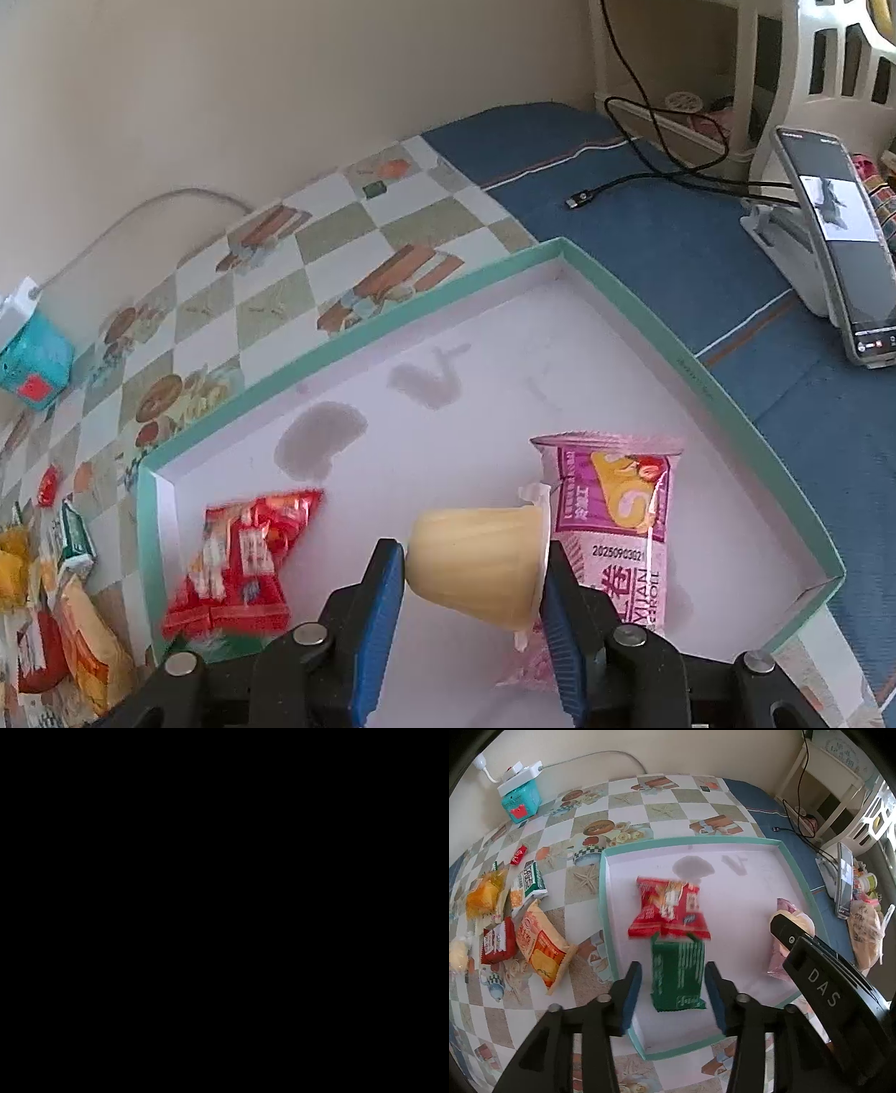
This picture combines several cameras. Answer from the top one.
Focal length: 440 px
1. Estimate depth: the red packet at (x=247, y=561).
The depth is 6.5 inches.
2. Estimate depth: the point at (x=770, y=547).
The depth is 5.8 inches.
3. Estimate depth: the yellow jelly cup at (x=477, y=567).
The depth is 4.1 inches.
